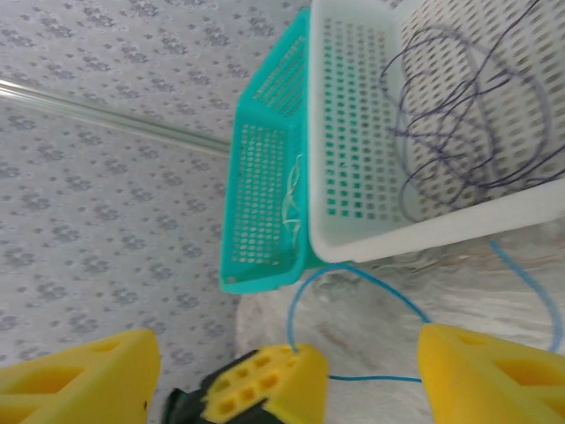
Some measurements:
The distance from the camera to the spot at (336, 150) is 35.3 cm.
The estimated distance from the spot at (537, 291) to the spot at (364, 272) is 18.2 cm.
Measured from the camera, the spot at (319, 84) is 37.5 cm away.
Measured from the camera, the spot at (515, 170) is 26.4 cm away.
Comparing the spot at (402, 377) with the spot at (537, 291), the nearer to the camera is the spot at (537, 291).
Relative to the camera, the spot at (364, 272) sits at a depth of 40.3 cm.
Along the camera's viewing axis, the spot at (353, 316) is 41.0 cm out.
